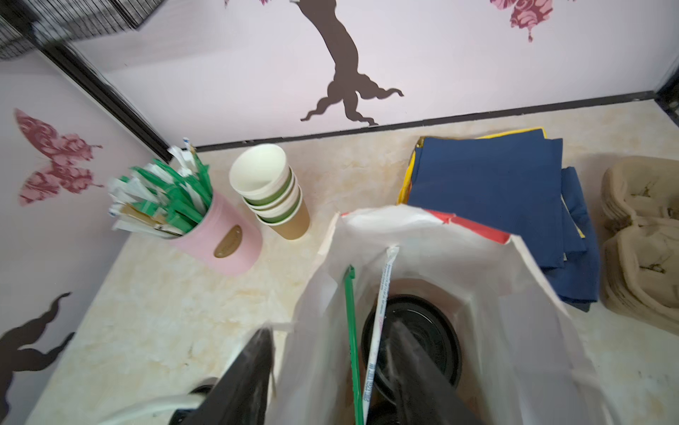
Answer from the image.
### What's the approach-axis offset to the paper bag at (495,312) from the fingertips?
5.1 cm.

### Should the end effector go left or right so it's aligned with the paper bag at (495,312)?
Easy: right.

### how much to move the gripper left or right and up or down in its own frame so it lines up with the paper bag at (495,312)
It's 11.6 cm right and 5.0 cm down.

